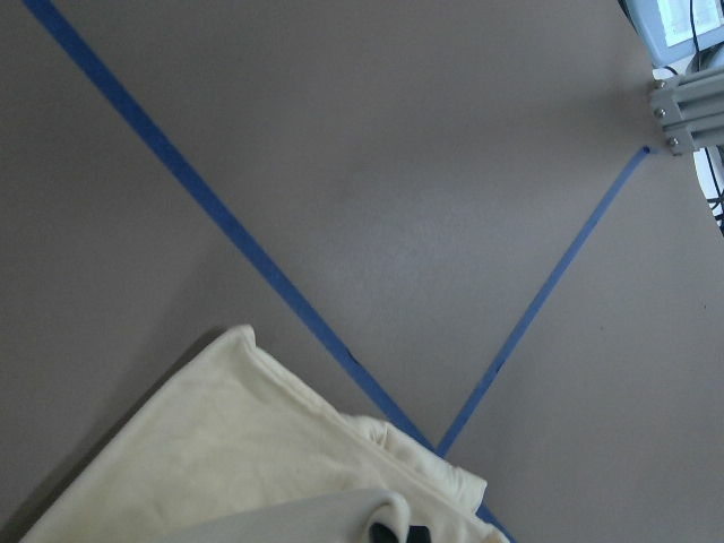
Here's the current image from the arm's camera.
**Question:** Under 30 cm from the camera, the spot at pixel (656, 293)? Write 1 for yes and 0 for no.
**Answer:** 0

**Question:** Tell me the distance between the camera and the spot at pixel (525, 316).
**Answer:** 40.3 cm.

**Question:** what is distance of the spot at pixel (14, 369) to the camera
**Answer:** 23.1 cm.

